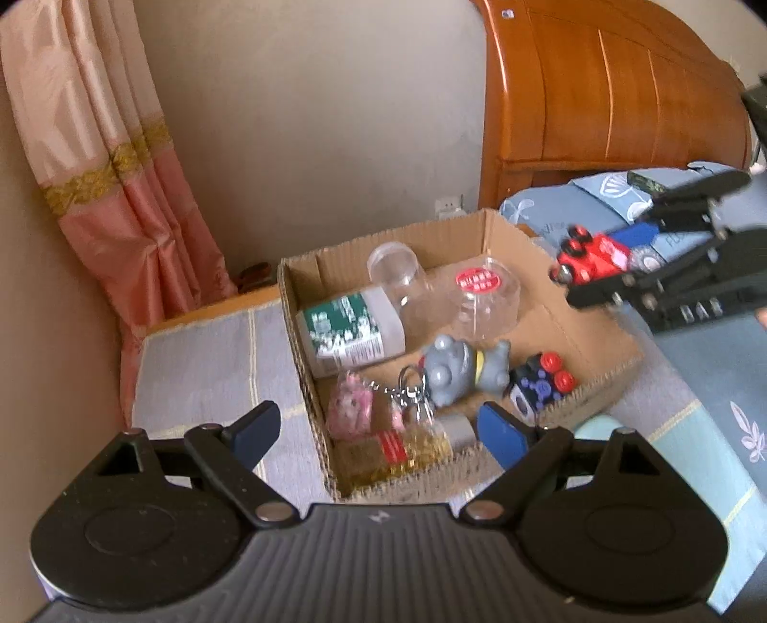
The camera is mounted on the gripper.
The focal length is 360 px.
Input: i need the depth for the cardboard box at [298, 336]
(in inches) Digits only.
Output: 11.3
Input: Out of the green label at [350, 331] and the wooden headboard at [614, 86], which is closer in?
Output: green label
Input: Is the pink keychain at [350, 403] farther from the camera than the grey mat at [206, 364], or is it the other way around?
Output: grey mat
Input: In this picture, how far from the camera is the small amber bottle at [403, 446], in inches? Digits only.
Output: 8.8
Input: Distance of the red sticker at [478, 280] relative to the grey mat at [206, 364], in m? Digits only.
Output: 0.286
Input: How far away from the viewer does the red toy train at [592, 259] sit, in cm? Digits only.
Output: 18.9
